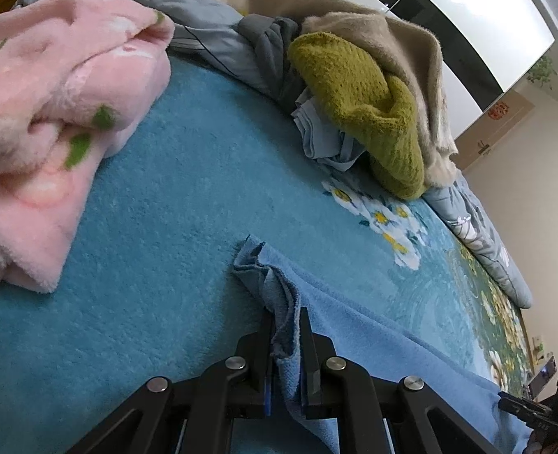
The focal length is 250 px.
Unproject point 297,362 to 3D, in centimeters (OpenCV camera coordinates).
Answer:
(0.7, 4.7, 8.0)

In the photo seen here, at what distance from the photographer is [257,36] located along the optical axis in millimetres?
277

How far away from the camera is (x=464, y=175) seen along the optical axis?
245.3 cm

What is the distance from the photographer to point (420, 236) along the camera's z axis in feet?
1.140

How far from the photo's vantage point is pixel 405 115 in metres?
0.212

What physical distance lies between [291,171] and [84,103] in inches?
7.95

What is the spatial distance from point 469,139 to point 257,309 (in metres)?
3.506

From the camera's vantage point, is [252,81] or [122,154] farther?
[252,81]

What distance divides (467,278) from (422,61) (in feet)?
1.332

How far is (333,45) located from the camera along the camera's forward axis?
0.238 metres

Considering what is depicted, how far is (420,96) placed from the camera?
0.289 metres

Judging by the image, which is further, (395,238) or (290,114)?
(290,114)

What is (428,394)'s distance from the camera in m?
0.053

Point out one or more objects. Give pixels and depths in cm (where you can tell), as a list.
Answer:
- light blue cloth (379, 340): 16.2 cm
- olive knit (363, 101): 24.8 cm
- beige garment (408, 48): 27.8 cm
- folded pink fleece blanket (38, 122)
- floral bed cover (178, 213): 14.8 cm

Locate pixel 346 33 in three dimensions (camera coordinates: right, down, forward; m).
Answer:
(0.086, -0.254, 0.251)

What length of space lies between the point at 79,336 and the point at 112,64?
0.119 meters

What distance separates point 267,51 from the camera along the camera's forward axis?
0.286 meters

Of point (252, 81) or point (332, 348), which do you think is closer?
point (332, 348)
